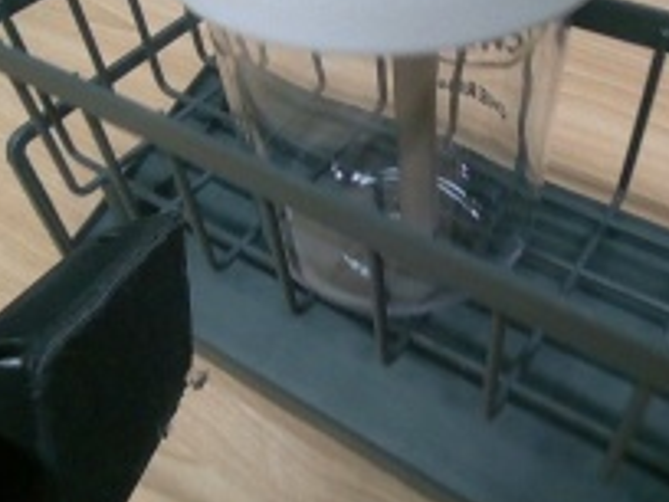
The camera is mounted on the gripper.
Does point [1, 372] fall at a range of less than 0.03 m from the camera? no
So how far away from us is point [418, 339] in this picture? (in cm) Its depth is about 19.9 cm.
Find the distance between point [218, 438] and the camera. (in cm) I'd estimate 21.3 cm.
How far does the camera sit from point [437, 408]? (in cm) About 19.2 cm from the camera.
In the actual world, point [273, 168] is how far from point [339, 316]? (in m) Roughly 0.077 m.
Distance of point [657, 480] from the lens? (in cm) It's about 16.9 cm away.
